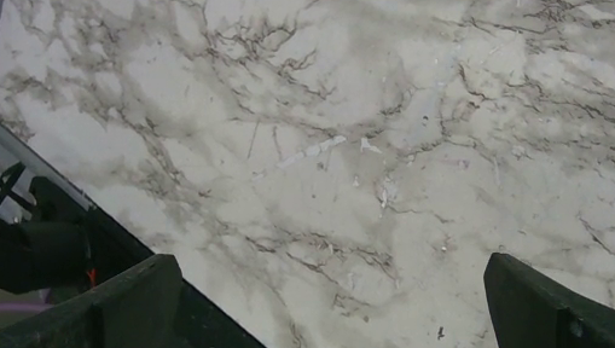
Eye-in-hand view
Is the point at 474,295 at less than 20 centimeters from the camera?
[A] Yes [B] No
B
Need to know the nearer one: the point at 295,131 or the point at 514,131.
[A] the point at 514,131 [B] the point at 295,131
A
Checking: how far is the point at 346,115 from my camera right now?
[A] 269.3 centimeters [B] 70.4 centimeters [C] 137.7 centimeters [D] 36.0 centimeters
D
